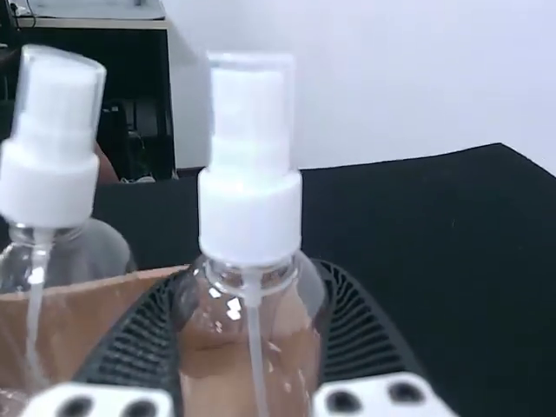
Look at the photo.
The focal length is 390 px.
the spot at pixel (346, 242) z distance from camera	272 mm
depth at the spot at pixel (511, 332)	218 mm
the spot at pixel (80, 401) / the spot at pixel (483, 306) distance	225 mm
